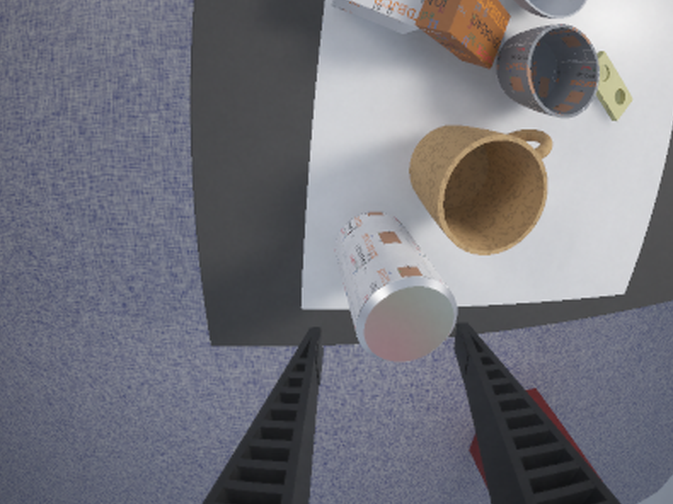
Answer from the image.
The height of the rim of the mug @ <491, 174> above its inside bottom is 80 millimetres.
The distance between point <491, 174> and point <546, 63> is 115 millimetres.
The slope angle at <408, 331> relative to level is 0°.
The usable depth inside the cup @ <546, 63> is 52 millimetres.
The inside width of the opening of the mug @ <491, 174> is 79 millimetres.
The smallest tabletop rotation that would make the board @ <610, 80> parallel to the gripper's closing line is 43°.
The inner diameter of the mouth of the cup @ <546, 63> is 69 millimetres.
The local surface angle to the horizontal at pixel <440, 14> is 52°.
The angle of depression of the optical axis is 64°.
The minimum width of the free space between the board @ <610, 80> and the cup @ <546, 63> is 30 millimetres.
